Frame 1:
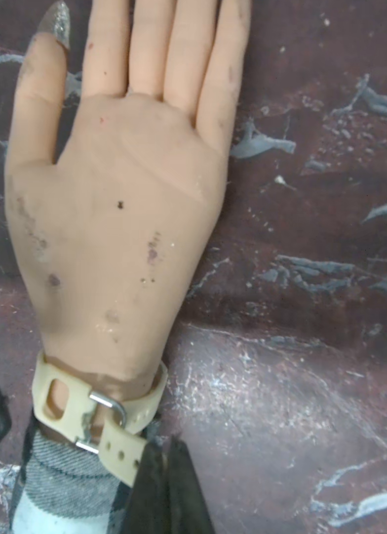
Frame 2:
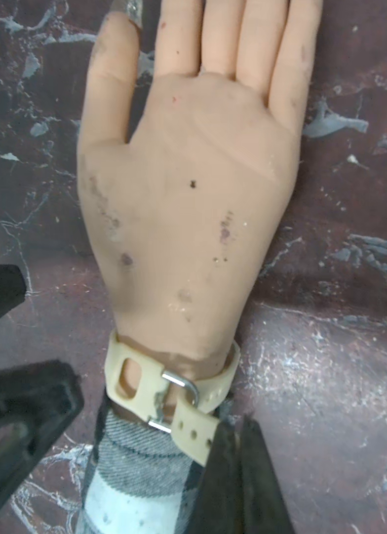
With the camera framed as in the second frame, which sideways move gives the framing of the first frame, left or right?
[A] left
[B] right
B
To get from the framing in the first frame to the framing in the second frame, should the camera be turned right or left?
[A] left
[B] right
A
